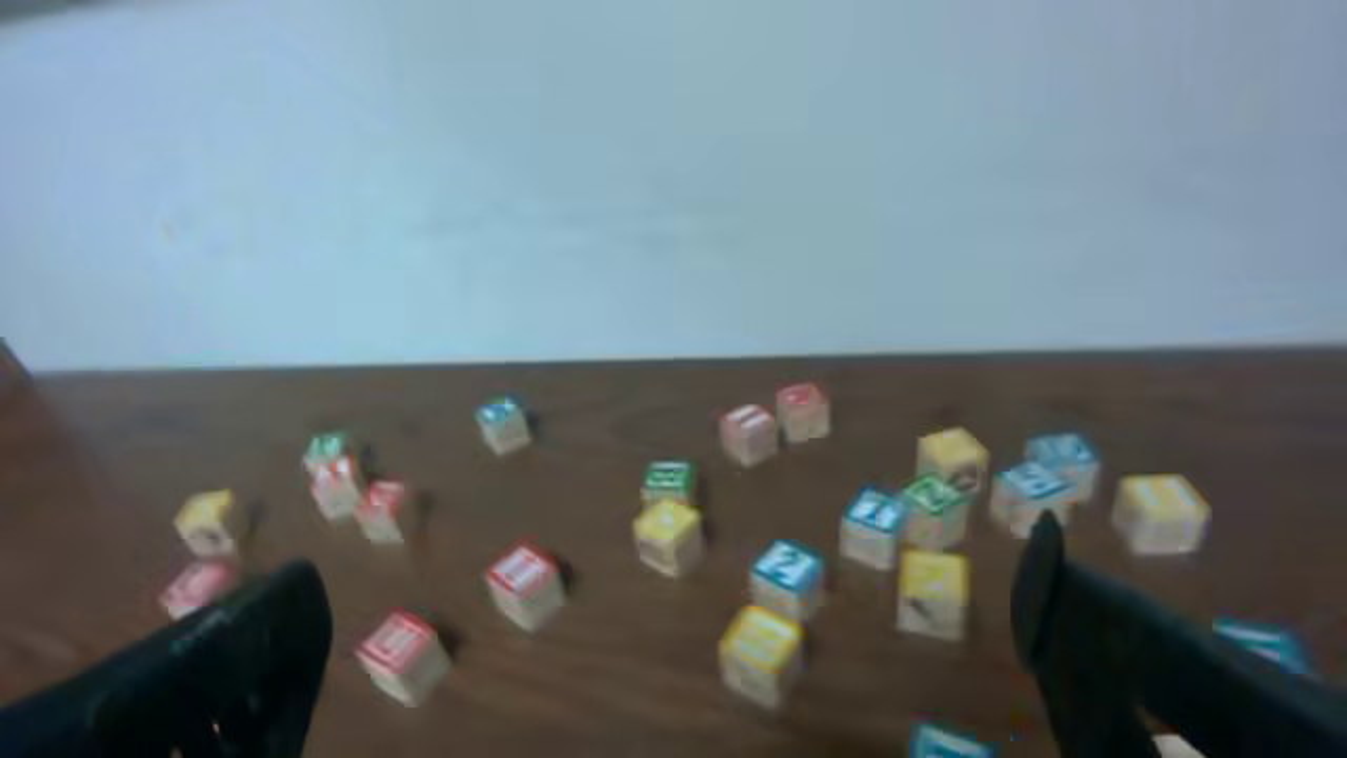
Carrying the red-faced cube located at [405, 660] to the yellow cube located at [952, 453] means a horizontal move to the right in the frame.
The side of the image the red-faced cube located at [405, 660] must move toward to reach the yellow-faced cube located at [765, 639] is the right.
